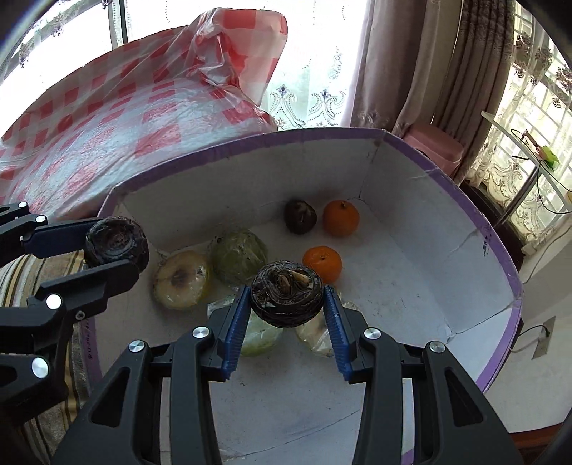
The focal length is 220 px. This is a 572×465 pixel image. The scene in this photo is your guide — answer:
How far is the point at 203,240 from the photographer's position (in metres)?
0.253

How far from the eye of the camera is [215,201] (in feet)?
0.722

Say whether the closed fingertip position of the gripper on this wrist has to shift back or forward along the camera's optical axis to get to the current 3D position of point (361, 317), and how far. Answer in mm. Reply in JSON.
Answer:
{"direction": "back", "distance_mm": 37}

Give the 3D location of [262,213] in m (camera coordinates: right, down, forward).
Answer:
(-0.030, -0.029, 0.264)

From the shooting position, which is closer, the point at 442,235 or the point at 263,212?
the point at 442,235

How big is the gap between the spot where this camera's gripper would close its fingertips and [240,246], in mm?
100

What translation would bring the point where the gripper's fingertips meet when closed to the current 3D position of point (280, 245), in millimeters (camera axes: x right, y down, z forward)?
(-9, -27, 129)

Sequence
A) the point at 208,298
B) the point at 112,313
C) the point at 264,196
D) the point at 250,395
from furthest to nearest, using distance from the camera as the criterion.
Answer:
1. the point at 264,196
2. the point at 208,298
3. the point at 250,395
4. the point at 112,313

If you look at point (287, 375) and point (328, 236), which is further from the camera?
point (328, 236)

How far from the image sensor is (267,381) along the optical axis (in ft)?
0.561

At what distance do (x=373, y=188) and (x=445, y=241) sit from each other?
0.122 metres

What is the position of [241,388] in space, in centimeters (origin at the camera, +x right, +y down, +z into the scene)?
(-4.2, 13.9, 16.5)

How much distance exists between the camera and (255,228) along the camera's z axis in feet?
0.889

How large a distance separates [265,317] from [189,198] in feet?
0.487

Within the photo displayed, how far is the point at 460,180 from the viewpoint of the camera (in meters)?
1.036

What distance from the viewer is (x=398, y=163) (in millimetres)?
226

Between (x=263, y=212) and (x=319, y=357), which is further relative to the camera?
(x=263, y=212)

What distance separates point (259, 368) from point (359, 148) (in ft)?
0.848

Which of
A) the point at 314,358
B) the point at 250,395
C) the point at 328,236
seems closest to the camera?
the point at 250,395

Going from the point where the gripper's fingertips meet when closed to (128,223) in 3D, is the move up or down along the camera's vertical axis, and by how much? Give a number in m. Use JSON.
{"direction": "up", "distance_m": 0.044}

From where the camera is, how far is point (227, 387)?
16.4cm

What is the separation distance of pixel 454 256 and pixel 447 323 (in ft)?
0.274

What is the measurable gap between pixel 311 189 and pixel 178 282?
18.5 centimetres

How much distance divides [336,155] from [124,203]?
0.745ft

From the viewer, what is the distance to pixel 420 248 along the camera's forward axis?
9.17 inches

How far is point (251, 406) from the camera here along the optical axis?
15.5 centimetres

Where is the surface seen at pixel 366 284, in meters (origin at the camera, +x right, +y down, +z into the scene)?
(0.089, 0.053, 0.232)
